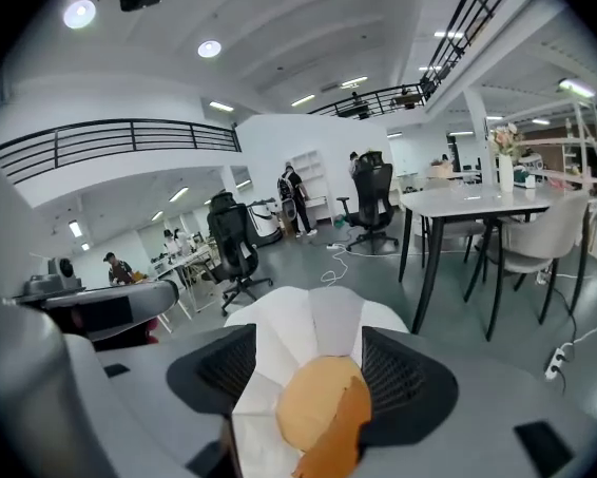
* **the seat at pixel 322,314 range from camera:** 0.7 metres
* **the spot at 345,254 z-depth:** 2.1 metres
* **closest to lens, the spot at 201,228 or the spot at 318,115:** the spot at 318,115
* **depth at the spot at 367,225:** 1.7 metres
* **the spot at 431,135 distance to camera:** 4.1 metres
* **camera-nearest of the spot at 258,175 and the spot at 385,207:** the spot at 385,207
